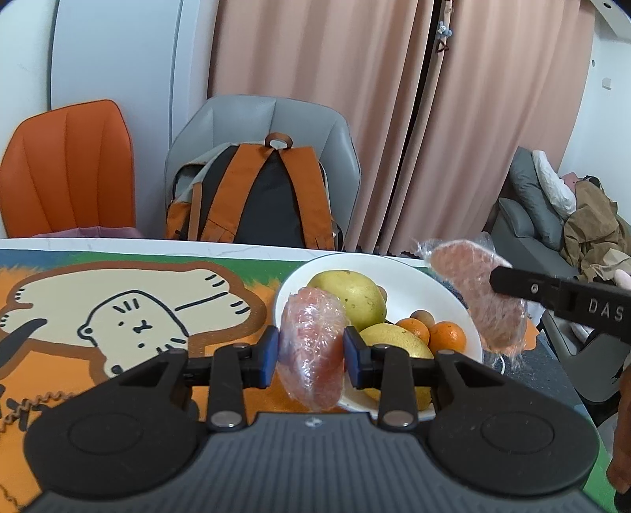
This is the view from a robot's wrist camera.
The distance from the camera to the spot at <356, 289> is 25 centimetres.
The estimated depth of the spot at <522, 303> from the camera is 15 centimetres.
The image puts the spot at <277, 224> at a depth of 57 centimetres.
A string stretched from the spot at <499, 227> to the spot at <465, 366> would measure 202 centimetres.
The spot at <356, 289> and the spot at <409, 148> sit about 137 centimetres from each other.
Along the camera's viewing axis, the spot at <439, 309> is 30 centimetres out.
